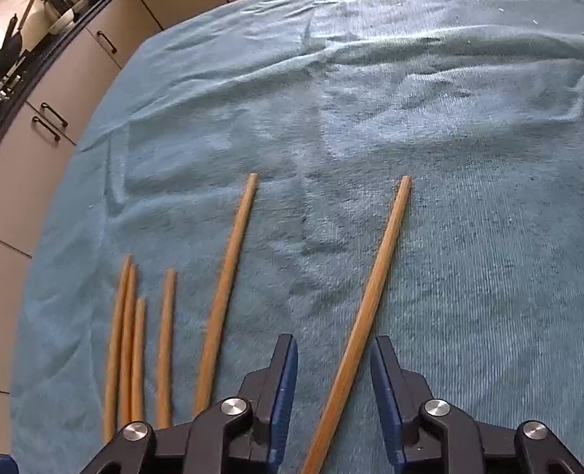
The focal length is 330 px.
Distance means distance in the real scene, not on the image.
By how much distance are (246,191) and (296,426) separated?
128 millimetres

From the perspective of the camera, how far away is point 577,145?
0.132 metres

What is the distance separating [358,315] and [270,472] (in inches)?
3.28

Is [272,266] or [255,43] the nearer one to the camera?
[272,266]

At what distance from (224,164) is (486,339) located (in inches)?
7.09

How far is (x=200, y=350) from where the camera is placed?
0.521 ft

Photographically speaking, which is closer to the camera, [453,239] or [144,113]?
[453,239]

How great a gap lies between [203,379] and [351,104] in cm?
18.0

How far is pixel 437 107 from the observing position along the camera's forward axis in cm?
17.3

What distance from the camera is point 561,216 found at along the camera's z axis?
0.402 feet

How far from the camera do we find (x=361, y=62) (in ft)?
0.692

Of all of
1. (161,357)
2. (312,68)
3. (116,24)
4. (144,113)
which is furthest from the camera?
(116,24)

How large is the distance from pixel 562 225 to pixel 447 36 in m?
0.169

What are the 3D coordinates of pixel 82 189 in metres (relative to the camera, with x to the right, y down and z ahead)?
(-0.206, -0.049, 0.272)

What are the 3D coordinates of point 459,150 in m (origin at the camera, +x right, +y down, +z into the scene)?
(0.088, -0.048, 0.156)

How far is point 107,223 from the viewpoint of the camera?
231 mm

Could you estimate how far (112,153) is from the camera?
0.274 metres

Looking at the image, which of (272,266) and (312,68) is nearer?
(272,266)

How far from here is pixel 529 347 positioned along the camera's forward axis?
10.7 cm

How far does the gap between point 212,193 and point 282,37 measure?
17.2cm

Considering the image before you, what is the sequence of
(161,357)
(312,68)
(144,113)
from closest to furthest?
1. (161,357)
2. (312,68)
3. (144,113)

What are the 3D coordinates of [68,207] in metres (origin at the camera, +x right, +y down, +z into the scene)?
(-0.222, -0.033, 0.270)

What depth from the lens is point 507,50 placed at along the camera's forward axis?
0.175 metres
